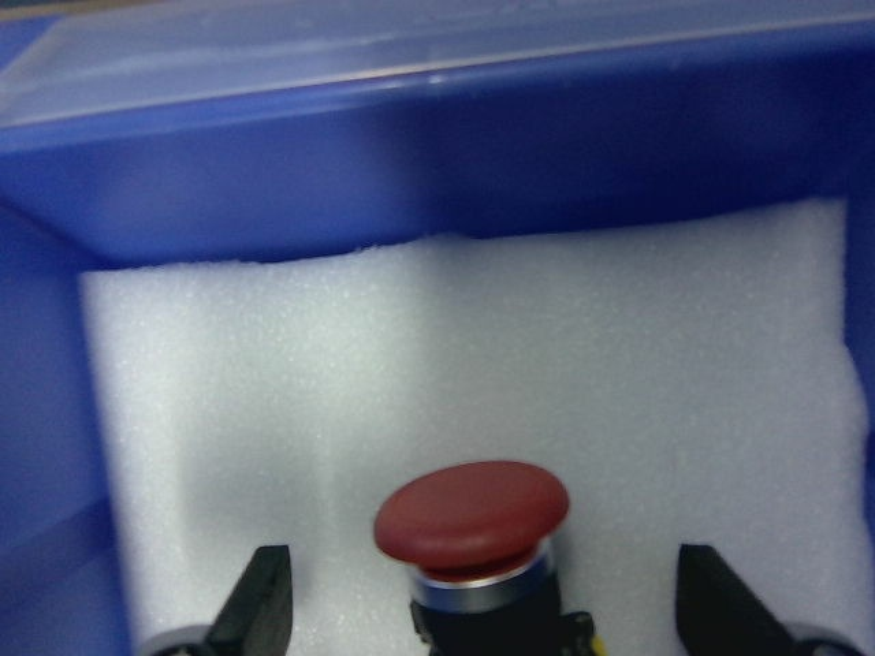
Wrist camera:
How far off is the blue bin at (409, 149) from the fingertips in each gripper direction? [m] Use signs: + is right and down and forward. -0.018, -0.095, -0.034
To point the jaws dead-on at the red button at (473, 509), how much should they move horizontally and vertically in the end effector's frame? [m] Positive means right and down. -0.006, -0.030
